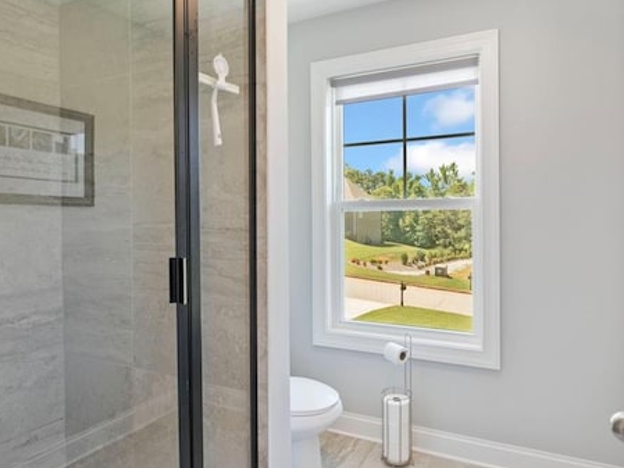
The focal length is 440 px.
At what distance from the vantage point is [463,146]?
2274mm

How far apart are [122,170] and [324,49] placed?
1368 mm

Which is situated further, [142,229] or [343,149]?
[343,149]

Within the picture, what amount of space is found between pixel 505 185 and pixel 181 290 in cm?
153

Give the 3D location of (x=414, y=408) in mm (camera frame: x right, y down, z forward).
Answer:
(554, 932, 2335)

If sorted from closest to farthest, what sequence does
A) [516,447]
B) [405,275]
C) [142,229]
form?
1. [142,229]
2. [516,447]
3. [405,275]

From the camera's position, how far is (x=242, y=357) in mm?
1596

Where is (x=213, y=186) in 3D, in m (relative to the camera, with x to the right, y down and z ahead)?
(-0.33, -0.16, 1.56)

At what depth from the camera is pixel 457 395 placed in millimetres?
2213

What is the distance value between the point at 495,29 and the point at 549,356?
5.19 feet

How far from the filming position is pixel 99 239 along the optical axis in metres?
1.86

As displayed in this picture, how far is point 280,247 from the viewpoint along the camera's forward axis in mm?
1590

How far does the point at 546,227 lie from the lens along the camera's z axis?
196cm

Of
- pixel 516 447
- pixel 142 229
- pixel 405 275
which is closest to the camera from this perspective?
pixel 142 229

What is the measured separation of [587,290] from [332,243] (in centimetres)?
134

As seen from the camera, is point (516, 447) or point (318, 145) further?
point (318, 145)

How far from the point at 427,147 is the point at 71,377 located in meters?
1.97

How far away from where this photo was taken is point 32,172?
6.03 feet

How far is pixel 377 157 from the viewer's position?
2523 mm

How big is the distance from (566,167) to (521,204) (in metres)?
0.26

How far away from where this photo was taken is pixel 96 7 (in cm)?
185

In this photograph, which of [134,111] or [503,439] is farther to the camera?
[503,439]

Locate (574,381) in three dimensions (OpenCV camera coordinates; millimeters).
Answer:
(1204, 675, 1925)
